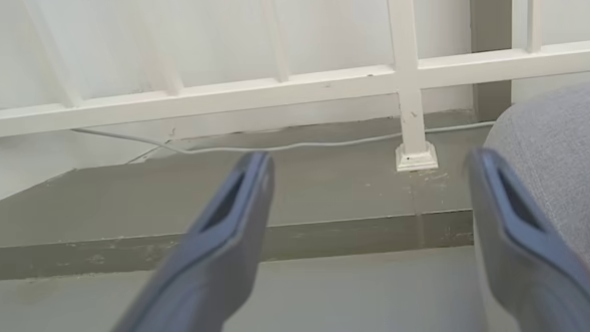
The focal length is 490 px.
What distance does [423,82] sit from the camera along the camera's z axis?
75.7 cm

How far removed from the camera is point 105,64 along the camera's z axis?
3.561 ft

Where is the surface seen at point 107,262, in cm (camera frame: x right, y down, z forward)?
(-31.5, 16.3, 88.8)

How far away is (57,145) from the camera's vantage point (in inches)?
42.43

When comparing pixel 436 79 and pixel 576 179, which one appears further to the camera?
pixel 436 79

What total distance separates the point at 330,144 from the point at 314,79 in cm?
19.6

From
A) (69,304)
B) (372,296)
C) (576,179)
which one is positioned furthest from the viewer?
(69,304)

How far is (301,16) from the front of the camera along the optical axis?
0.986m

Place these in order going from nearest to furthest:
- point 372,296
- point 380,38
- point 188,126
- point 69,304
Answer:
point 372,296
point 69,304
point 380,38
point 188,126

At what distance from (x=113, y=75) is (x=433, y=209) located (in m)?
0.752

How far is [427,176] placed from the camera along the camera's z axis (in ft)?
2.660

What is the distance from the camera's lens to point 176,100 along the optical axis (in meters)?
0.845

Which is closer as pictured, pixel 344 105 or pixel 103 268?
pixel 103 268

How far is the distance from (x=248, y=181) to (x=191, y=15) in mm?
997

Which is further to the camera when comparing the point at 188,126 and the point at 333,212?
the point at 188,126

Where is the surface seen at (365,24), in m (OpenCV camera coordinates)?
(0.144, -0.287, 0.971)

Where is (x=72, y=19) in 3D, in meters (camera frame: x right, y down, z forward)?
(-0.451, -0.300, 1.029)

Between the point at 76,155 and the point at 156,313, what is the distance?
3.675ft

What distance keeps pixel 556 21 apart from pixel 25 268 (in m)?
1.077

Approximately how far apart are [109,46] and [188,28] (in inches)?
6.88

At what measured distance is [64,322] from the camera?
0.829 metres

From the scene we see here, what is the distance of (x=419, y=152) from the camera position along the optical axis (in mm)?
832

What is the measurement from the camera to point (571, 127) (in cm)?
39.7
